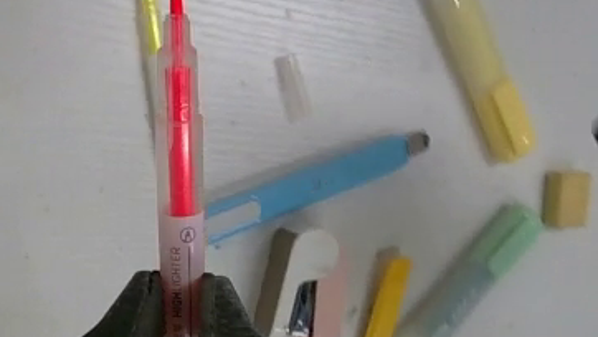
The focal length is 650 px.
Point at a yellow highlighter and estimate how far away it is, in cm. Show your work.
Position in the image: (456, 12)
Edge pixels: (455, 70), (498, 52)
Span in the image = √((498 − 455)² + (70 − 52)²) = 47 px
Physical span ≈ 2.5 cm
Depth = focal length × physical span / span in the image = 650 × 2.5 / 47 = 34.6 cm
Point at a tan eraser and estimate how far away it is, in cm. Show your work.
Position in the image: (565, 194)
Edge pixels: (564, 226), (568, 170)
Span in the image = √((568 − 564)² + (226 − 170)²) = 56 px
Physical span ≈ 3.3 cm
Depth = focal length × physical span / span in the image = 650 × 3.3 / 56 = 38.3 cm
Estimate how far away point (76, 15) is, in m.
0.30
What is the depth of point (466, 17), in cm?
34.5
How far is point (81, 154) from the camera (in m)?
0.30
